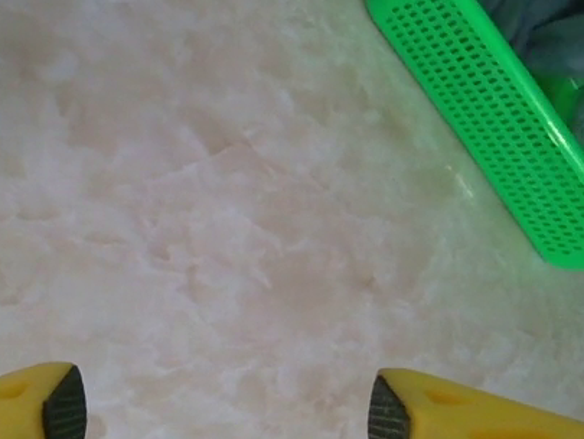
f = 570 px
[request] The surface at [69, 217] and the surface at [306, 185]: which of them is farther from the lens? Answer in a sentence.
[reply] That would be the surface at [306, 185].
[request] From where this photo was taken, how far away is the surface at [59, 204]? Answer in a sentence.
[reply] It's roughly 11.6 in from the lens.
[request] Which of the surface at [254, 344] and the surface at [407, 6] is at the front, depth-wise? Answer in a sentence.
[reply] The surface at [254, 344] is nearer the lens.
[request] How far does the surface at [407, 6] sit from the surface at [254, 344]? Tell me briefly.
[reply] roughly 10.6 in
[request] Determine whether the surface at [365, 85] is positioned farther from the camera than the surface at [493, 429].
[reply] Yes
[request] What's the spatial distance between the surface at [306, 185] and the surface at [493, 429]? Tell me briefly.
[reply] 12.7 in
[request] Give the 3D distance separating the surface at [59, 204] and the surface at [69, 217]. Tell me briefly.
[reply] Approximately 0.4 in.
